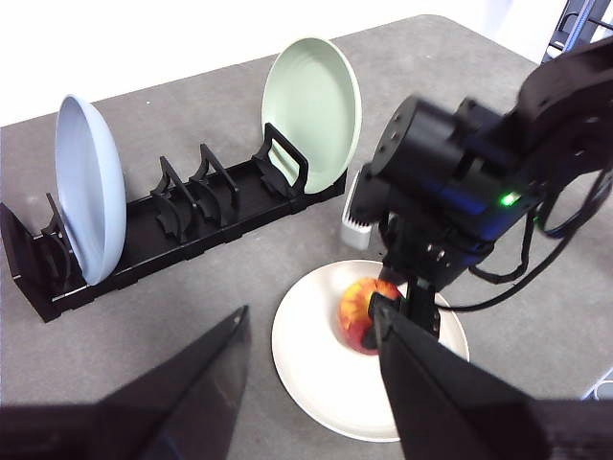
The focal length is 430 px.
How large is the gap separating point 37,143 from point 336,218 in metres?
0.481

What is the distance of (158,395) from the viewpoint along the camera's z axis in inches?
3.21

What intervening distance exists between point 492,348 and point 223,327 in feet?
1.441

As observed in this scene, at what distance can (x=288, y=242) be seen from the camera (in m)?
0.567

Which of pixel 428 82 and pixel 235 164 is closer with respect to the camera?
pixel 235 164

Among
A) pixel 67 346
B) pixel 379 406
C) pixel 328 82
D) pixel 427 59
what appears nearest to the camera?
pixel 379 406

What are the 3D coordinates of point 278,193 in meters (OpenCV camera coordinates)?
(-0.049, -0.053, 0.606)

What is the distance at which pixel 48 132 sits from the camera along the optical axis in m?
0.696

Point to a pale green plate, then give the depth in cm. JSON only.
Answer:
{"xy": [311, 109], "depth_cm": 59.7}

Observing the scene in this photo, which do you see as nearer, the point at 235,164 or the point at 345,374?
the point at 345,374

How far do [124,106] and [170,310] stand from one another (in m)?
0.433

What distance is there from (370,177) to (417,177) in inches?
1.57

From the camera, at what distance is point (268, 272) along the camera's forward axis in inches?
21.01

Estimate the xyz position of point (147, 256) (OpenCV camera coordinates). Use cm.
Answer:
(-20.3, 3.1, 53.1)

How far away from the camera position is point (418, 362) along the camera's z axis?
9.4cm

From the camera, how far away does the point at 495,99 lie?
32.45 inches

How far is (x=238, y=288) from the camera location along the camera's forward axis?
0.515 metres

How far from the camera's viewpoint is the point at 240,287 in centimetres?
51.6
